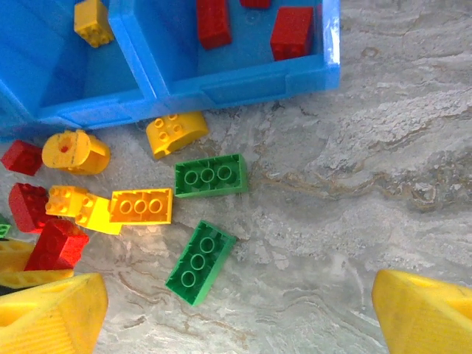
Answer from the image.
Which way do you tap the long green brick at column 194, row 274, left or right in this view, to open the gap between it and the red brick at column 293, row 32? left
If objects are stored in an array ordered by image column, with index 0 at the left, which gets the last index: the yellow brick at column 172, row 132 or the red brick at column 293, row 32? the red brick
